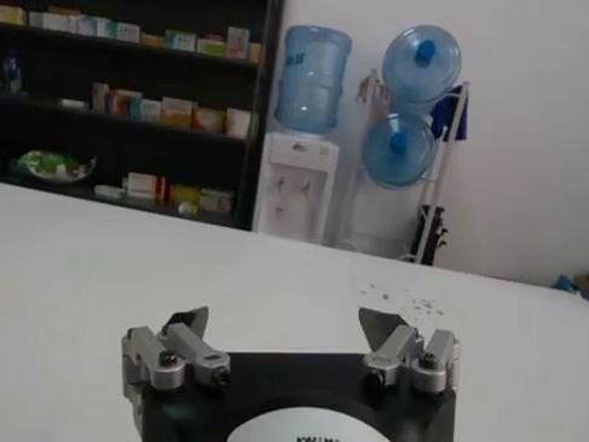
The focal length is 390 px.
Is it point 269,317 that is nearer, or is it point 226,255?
point 269,317

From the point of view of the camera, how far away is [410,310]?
0.508 meters

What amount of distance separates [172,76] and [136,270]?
5.312 feet

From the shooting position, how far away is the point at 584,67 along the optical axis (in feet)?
5.849

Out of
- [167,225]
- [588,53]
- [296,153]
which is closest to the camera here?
[167,225]

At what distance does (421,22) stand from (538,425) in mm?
1788

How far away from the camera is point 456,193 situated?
196.8cm

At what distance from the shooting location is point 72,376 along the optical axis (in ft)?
0.958

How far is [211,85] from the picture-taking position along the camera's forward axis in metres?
1.853

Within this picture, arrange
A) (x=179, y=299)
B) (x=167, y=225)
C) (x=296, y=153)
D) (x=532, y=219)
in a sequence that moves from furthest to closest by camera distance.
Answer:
(x=532, y=219) → (x=296, y=153) → (x=167, y=225) → (x=179, y=299)

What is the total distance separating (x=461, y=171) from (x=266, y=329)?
1769 mm

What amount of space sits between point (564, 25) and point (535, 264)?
1.091 meters

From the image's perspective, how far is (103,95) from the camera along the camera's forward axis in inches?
73.17

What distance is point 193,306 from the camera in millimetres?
421

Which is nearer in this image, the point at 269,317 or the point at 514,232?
the point at 269,317

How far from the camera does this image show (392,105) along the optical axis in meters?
1.596

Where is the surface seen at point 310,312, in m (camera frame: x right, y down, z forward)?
(0.017, 0.106, 0.457)

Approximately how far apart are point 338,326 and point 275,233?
1262 millimetres

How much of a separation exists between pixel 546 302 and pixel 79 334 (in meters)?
0.636

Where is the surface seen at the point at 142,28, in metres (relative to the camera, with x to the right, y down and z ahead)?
(-0.715, -0.901, 1.784)

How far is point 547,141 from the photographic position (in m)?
1.878

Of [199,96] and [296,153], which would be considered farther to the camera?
[199,96]

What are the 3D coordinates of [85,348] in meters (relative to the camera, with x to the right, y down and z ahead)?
(-0.180, 0.110, 0.324)
